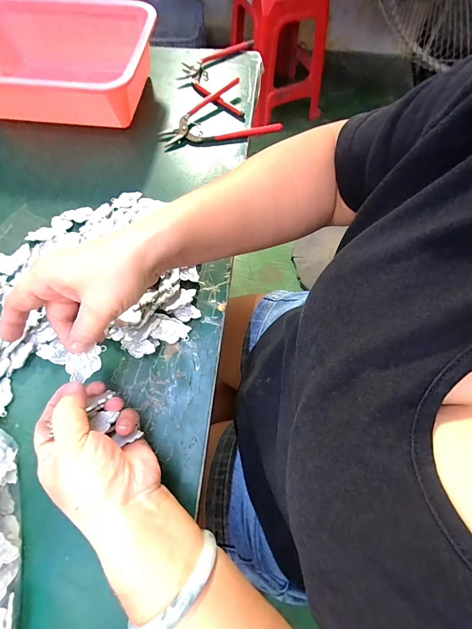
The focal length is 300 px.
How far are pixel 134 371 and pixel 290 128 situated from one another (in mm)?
1428

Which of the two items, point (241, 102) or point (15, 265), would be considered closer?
point (15, 265)

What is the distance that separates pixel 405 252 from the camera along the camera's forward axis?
0.17m

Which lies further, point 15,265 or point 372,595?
point 15,265

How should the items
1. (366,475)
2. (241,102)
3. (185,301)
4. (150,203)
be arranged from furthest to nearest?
(241,102)
(150,203)
(185,301)
(366,475)

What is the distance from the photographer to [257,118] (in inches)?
52.86

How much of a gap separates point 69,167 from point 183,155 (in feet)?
0.50

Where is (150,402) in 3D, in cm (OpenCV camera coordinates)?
(-8.1, 8.4, 28.4)

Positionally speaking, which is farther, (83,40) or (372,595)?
(83,40)

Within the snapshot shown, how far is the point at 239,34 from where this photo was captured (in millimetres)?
1176

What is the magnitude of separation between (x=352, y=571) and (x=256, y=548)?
238 millimetres

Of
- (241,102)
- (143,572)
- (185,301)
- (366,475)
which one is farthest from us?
(241,102)

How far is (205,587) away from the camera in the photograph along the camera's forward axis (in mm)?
181

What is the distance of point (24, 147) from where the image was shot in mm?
411

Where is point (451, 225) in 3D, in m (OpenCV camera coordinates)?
(0.112, -0.046, 0.155)

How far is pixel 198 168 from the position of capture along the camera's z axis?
15.60 inches

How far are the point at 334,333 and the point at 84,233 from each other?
30.5cm

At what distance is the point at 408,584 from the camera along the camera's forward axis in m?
0.12

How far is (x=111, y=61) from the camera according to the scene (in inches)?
18.79

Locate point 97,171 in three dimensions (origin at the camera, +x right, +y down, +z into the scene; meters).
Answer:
(-0.184, -0.191, 0.397)

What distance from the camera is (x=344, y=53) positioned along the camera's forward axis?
4.825ft

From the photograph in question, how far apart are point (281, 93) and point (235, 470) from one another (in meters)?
1.44

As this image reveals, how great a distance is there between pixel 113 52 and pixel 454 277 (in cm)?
58.5
